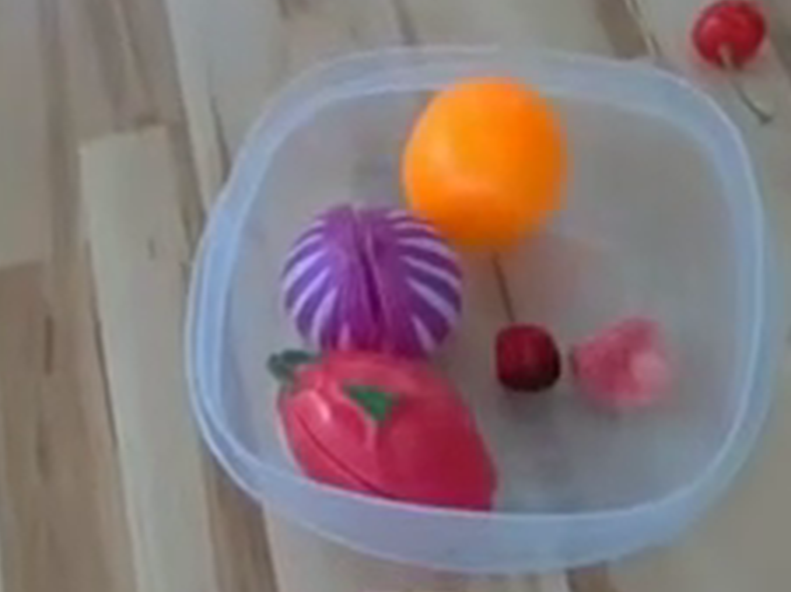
**Question:** More than 30 mm wide: is that true of the orange ball? Answer in JSON.
**Answer:** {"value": true}

**Question:** More than 25 mm wide: is that true of the red fruit at <379, 429>? Answer in JSON.
**Answer:** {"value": true}

**Question:** What size is the red fruit at <379, 429> along its longest edge? Measure in millimeters. Answer in JSON.
**Answer:** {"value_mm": 62}

**Question:** Report the depth value at the small cherry at <729, 26>. Measure in millimeters. Answer in JSON.
**Answer:** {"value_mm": 408}

**Question:** Let me know the depth of the red fruit at <379, 429>. Measure in millimeters. Answer in JSON.
**Answer:** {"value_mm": 331}

